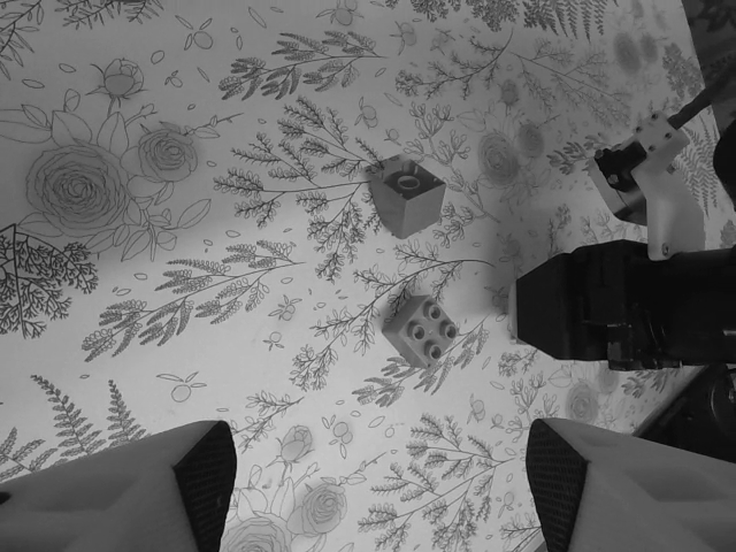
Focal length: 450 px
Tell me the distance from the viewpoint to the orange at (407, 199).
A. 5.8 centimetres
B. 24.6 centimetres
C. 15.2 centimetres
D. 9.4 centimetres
B
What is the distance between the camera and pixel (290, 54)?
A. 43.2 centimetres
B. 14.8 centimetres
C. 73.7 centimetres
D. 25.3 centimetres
D
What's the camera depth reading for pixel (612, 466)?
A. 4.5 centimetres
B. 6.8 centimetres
B
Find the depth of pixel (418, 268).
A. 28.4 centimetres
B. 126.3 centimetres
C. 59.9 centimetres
A
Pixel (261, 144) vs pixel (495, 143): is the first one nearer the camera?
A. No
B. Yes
B
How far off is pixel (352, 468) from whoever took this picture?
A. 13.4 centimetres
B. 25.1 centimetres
B
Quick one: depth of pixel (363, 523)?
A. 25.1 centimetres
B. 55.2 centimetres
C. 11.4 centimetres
A
